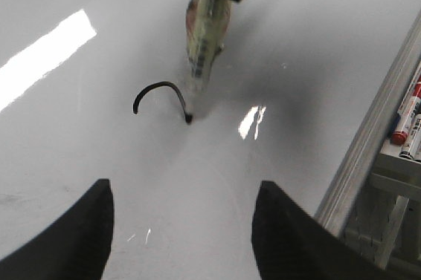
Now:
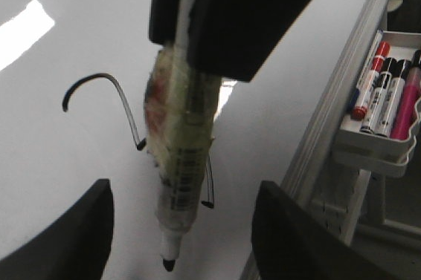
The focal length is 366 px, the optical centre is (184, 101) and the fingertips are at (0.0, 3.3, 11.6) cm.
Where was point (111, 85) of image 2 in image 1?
[173, 93]
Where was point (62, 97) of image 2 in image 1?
[133, 101]
